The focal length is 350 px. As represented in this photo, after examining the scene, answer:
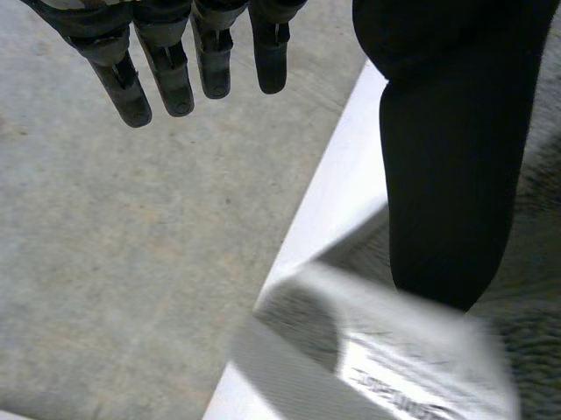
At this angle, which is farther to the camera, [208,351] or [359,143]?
[208,351]

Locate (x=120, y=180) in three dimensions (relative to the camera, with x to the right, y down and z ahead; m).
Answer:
(-0.219, -0.044, 0.467)

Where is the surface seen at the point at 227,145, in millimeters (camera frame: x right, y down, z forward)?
(-78, -98, 501)

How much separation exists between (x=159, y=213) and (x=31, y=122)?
19.9 cm

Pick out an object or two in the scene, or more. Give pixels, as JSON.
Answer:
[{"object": "pale label", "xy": [399, 385]}]

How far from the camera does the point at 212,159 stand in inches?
19.55

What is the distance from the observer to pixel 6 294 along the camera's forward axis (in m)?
0.43

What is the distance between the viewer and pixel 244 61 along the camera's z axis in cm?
50.8

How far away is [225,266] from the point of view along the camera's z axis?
50.0 centimetres

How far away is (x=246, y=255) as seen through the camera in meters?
0.51

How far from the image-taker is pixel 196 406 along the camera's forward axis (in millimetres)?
489

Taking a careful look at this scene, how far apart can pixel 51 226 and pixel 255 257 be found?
0.902ft

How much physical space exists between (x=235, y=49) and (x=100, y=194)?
0.928 feet

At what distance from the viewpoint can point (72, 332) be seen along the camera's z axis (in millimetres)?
453

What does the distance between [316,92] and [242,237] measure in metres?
0.25

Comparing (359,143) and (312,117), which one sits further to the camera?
(312,117)

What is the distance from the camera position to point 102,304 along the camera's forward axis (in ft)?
1.51
